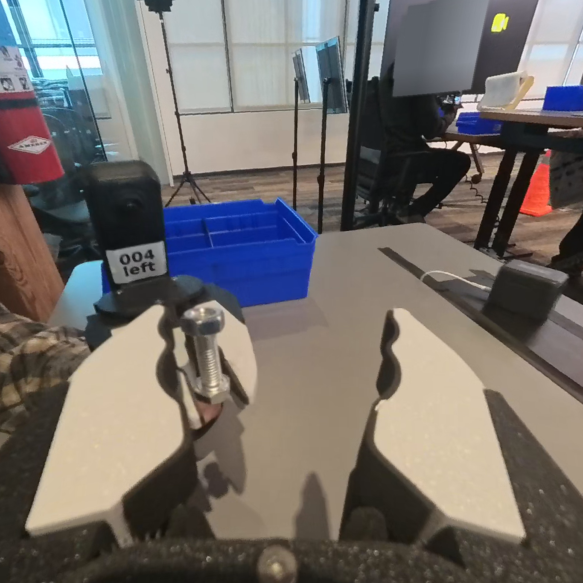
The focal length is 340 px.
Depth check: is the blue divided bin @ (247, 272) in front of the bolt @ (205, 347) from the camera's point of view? No.
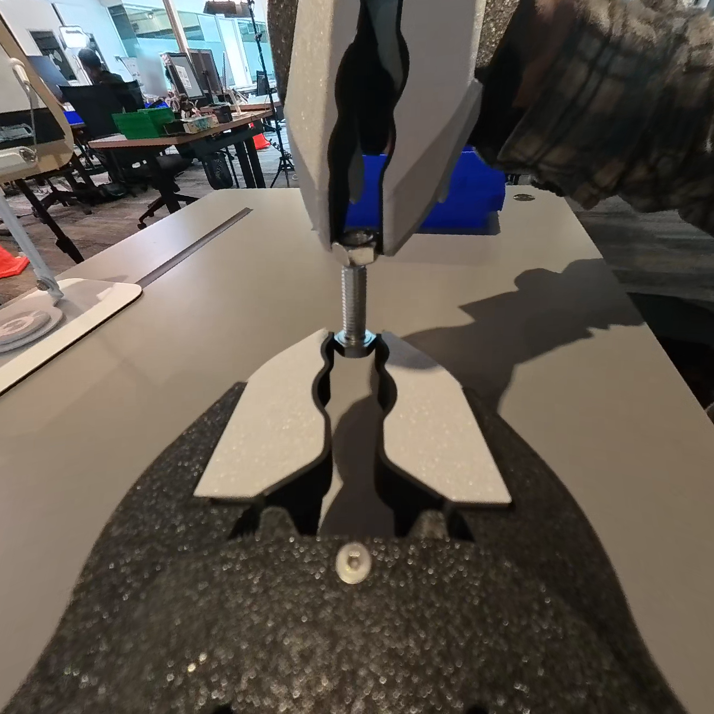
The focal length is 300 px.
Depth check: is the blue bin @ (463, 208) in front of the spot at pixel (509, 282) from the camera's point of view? No.
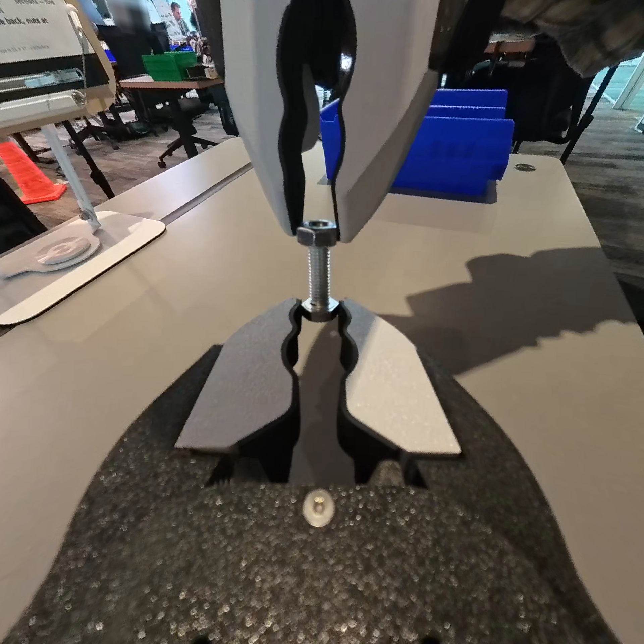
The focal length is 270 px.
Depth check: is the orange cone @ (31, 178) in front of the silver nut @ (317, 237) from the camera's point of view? No.
